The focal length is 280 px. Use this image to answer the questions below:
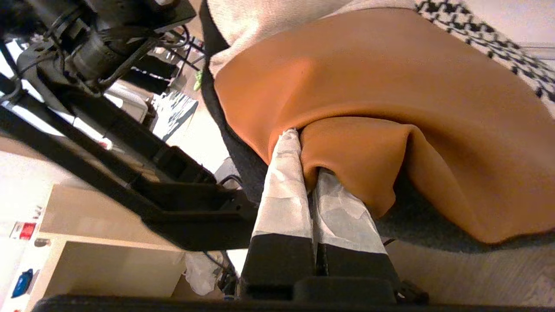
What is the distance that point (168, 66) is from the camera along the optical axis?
3.361 m
